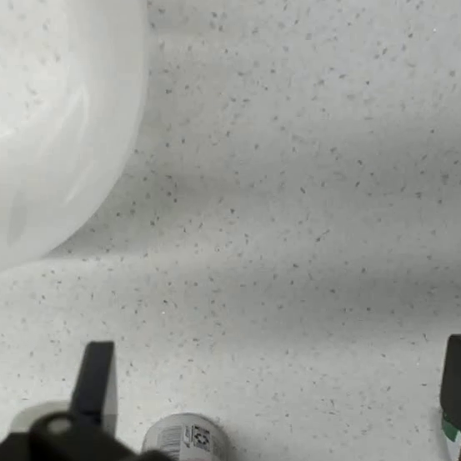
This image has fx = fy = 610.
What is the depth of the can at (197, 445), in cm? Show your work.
True size ≈ 5.2 cm
Opposite edges: (153, 424), (227, 459)
Size in pixels = sqrt((227 - 153)^2 + (459 - 424)^2) = 82 px
Distance from the camera = focal length * true size / size in pixels = 610 * 5.2 / 82 = 38.7 cm
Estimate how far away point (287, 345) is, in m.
0.374
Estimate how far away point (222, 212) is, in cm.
33.9
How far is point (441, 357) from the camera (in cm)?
37.1
